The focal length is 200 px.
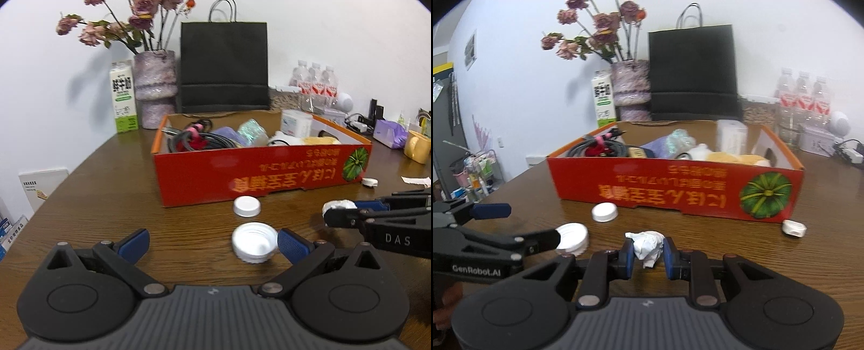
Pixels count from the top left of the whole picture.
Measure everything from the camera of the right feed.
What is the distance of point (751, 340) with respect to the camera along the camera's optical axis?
0.035 m

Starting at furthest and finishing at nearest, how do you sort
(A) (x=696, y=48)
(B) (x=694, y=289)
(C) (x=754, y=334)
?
(A) (x=696, y=48)
(B) (x=694, y=289)
(C) (x=754, y=334)

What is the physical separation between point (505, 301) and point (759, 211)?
22.9 cm

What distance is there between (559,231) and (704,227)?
15.9cm

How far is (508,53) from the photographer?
784 mm

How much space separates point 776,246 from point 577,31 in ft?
3.188

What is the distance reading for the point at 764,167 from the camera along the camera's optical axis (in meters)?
0.172

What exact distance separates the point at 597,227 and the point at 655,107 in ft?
1.485

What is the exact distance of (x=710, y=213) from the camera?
0.223 m

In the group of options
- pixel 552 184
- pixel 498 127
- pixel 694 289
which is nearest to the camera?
pixel 694 289

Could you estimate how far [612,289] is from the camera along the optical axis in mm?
157

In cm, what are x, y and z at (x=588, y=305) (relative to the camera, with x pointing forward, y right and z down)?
(5.2, -1.8, 3.4)

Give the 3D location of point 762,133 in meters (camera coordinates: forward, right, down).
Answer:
(0.333, 0.221, -0.120)

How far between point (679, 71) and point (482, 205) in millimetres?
546

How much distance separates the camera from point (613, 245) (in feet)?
0.668

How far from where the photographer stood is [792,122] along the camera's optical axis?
40.8cm

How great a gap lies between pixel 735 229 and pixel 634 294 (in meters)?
0.127

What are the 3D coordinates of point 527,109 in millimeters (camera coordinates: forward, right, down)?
(950, -718, -505)

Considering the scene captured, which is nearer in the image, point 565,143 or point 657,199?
point 657,199

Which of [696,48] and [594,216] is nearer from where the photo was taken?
[594,216]

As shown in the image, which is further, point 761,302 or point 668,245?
point 668,245

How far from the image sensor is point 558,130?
93.1cm

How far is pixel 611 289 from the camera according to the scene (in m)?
0.157
